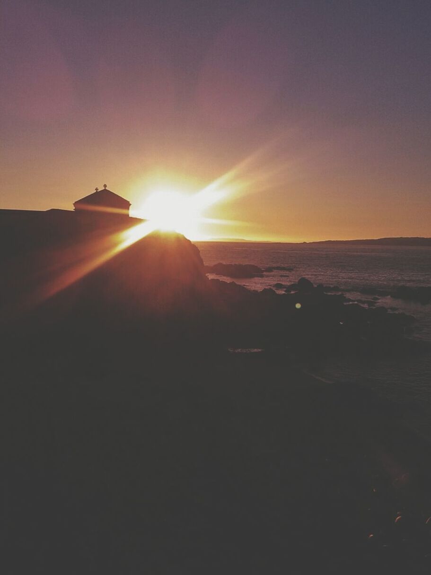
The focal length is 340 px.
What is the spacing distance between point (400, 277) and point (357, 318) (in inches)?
2098

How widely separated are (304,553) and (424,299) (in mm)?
46353

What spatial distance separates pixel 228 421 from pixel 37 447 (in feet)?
19.8

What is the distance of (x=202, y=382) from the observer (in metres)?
15.7

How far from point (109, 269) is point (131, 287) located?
1873mm

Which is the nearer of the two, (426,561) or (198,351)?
(426,561)

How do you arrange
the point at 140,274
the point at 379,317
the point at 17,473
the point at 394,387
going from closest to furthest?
1. the point at 17,473
2. the point at 394,387
3. the point at 140,274
4. the point at 379,317

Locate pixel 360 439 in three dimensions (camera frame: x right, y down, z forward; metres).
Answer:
(4.83, 5.06, 11.45)

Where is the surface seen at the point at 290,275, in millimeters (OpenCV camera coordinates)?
(16609, -2576, 76500)

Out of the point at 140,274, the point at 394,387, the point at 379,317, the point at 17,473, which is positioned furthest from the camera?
the point at 379,317

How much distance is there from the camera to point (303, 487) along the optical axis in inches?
353

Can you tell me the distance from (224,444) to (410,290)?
49.9 metres

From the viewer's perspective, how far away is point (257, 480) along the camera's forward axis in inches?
357

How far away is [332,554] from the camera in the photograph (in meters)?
7.16

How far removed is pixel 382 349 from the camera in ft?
76.5

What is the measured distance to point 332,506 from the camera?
842 centimetres

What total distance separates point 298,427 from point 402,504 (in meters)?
3.74

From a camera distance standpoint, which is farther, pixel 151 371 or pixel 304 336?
pixel 304 336

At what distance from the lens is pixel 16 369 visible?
15141 mm

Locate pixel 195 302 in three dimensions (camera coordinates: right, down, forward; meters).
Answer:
(-1.59, 1.16, 26.86)

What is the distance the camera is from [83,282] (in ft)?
69.0

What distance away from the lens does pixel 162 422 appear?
11625 mm
